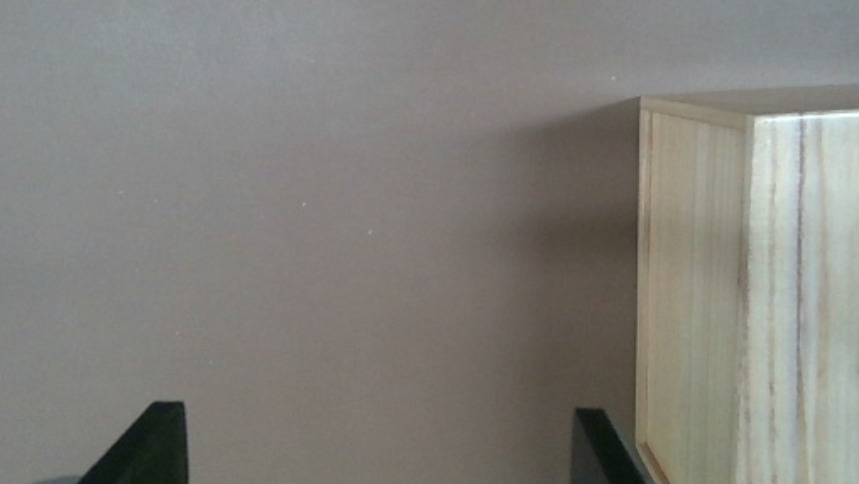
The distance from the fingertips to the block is 32.9cm.
